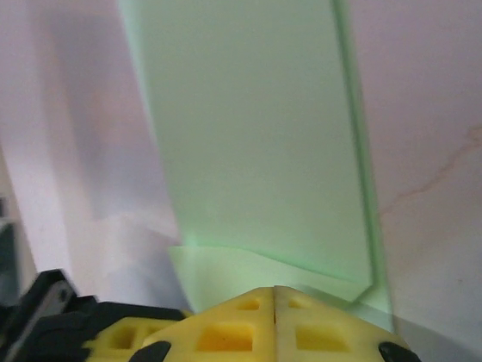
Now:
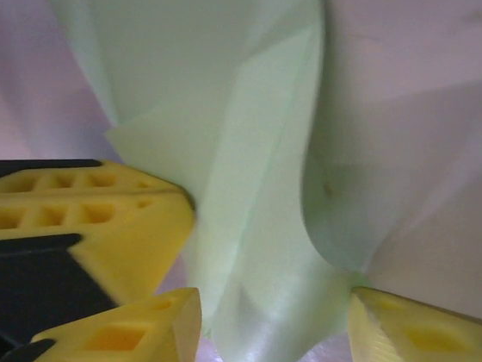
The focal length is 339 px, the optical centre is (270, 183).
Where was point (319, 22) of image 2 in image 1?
[367, 263]
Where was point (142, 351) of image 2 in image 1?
on the gripper
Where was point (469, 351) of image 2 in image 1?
on the gripper
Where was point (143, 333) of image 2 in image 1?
on the gripper
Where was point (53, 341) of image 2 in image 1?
on the gripper
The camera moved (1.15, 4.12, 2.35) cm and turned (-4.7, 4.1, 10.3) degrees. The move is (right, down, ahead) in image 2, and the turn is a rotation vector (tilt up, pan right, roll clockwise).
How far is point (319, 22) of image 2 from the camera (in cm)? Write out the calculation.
Match in image 1: (367, 263)
Lens distortion: small
With the camera's turn undone = (367, 263) rotated by (4.7, -4.1, -10.3) degrees = (350, 217)
Shift in y = 217 - 22 = 195 px
Pixels from centre = 217 - 183 = 34 px
Depth = (focal length * move down - pixels from centre * move ahead) / shift = (339 * 4.12 - 34 * 2.35) / 195 = (1396.68 - 79.9) / 195 = 1316.78 / 195 = 6.8 cm
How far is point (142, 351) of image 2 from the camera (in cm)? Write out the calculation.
Match in image 1: it moves with the camera, so can't triangulate
Depth by eye ≈ 6.1 cm
